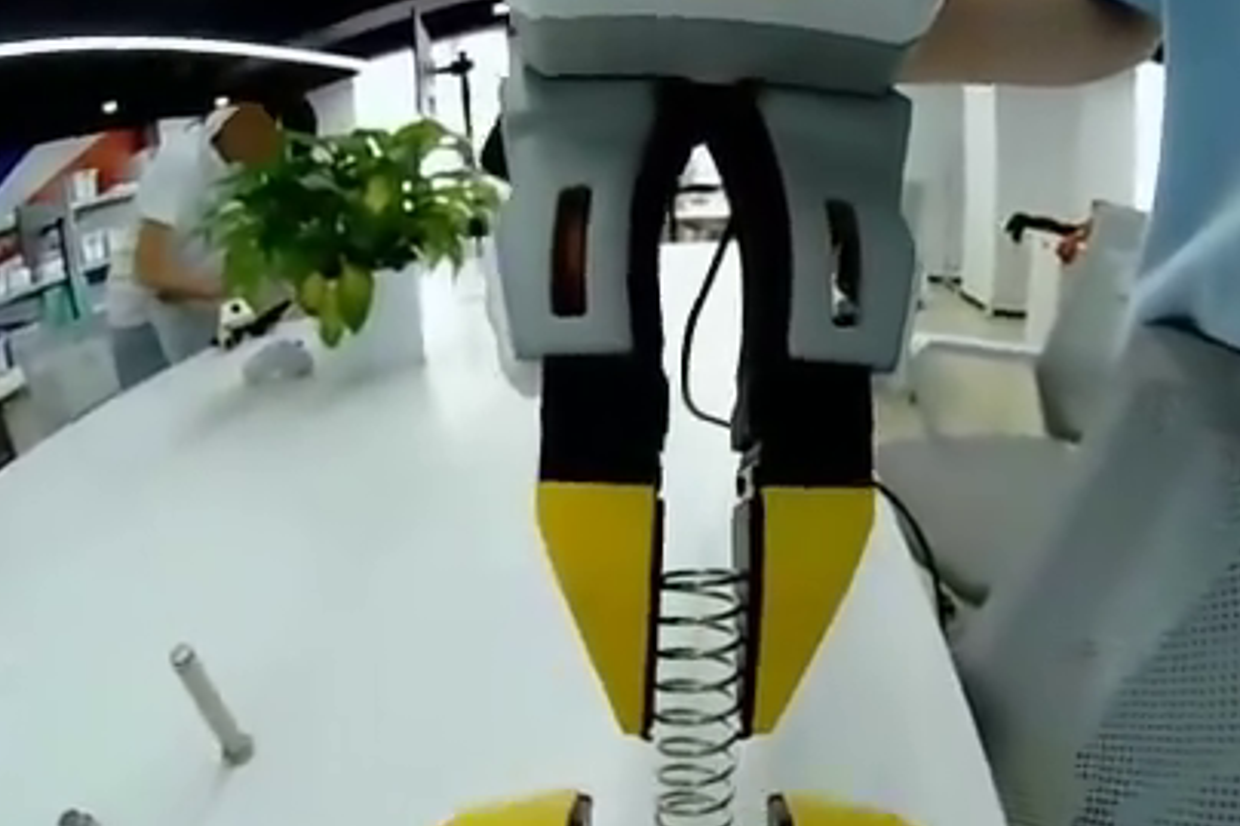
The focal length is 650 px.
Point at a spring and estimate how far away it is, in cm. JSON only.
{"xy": [682, 683], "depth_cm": 11.3}
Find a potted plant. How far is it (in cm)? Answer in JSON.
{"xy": [342, 210], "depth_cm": 57.1}
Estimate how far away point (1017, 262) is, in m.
3.93
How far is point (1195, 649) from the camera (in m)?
0.16
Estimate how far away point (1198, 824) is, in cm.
13.3
